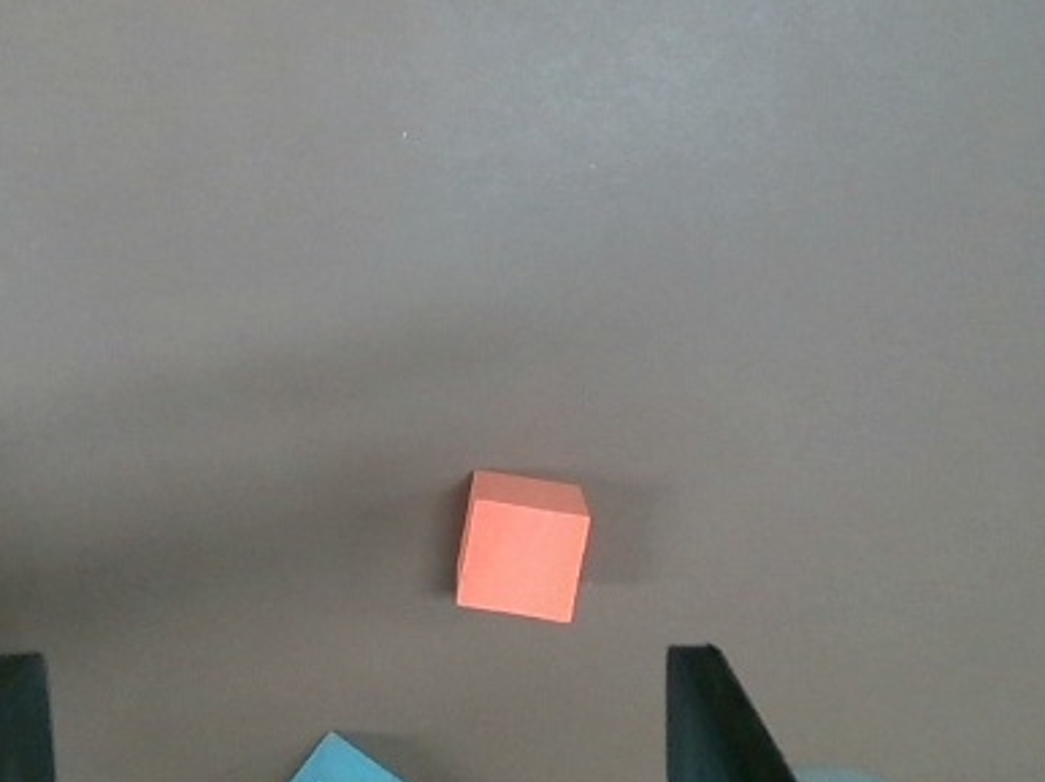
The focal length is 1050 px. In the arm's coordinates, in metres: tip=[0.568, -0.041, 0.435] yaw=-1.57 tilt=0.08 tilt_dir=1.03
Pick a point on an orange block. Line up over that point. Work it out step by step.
Orange block: pixel (523, 539)
Where the gripper would land: (460, 327)
Offset right in the picture: about 0.034 m
Offset up in the picture: about -0.105 m
Picture right, in the arm's axes = (cos(yaw), sin(yaw)) = (cos(-1.57), sin(-1.57)) = (0.001, -1.000)
Picture up, in the arm's axes = (-sin(yaw), cos(yaw)) = (1.000, 0.001)
Move = offset right * picture right + offset up * picture up = 0.034 * (0.001, -1.000) + (-0.105) * (1.000, 0.001) = (-0.105, -0.034) m
Target = tip + move = (0.568, -0.041) + (-0.105, -0.034) = (0.463, -0.075) m
Length of the move = sqrt((-0.105)^2 + (-0.034)^2) = 0.110 m
Lined up already (within 0.02 m)? 0.110 >= 0.02, so no
